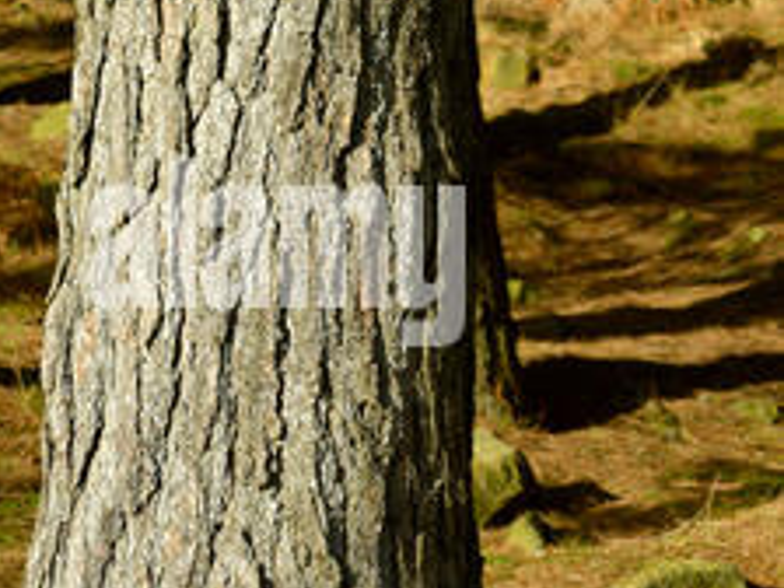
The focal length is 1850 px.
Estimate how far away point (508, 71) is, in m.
12.367
